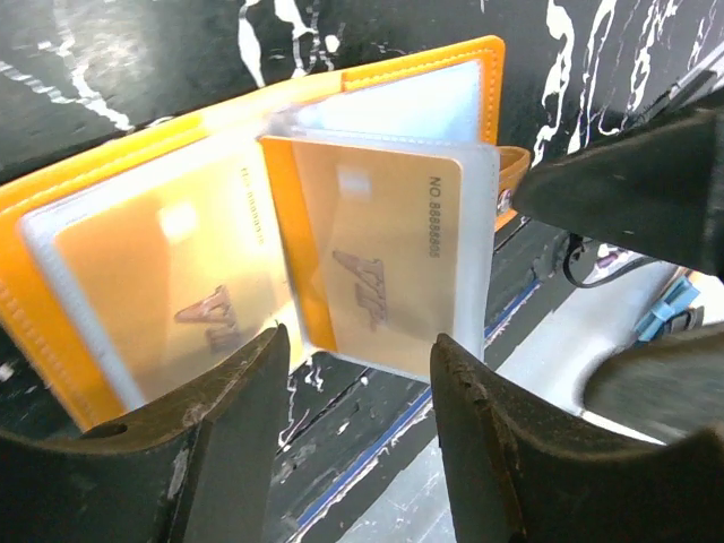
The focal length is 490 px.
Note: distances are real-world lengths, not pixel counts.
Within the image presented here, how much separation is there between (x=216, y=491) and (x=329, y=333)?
93mm

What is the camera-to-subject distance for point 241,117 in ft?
0.410

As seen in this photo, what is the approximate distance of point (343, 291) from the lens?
0.152m

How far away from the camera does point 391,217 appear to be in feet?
0.417

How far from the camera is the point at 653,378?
0.080m

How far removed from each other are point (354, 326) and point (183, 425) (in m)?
0.092

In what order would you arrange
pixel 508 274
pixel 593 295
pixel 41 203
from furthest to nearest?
pixel 593 295, pixel 508 274, pixel 41 203

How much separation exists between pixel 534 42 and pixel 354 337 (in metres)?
0.150

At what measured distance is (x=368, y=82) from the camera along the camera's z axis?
147mm

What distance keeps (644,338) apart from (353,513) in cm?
60.4

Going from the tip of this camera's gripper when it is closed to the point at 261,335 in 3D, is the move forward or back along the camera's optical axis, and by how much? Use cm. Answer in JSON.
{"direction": "back", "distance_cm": 1.8}

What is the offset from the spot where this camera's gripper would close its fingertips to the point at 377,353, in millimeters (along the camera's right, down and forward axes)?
(7, 8, 15)

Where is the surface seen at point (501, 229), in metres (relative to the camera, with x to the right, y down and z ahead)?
(0.077, -0.023, 0.271)

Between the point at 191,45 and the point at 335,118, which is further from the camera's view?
the point at 335,118

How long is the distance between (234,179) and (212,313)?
0.039 meters

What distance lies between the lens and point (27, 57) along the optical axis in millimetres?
93

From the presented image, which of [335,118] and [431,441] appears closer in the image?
[335,118]

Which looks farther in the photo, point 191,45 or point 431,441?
point 431,441

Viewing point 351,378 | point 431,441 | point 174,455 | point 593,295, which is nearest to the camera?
point 174,455

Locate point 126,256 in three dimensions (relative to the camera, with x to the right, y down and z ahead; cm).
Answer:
(-5.5, -0.4, 11.3)

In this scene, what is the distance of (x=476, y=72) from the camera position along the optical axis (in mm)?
177

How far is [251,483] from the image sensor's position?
0.100 meters

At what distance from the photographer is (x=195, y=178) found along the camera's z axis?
0.390ft

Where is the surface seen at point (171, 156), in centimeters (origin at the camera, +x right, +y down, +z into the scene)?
(-4.5, -2.7, 11.5)

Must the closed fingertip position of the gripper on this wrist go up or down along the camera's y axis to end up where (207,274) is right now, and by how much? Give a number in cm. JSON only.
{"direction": "up", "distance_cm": 1.8}

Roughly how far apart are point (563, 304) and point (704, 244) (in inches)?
10.65

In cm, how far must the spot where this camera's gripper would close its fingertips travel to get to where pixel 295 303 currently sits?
2.6
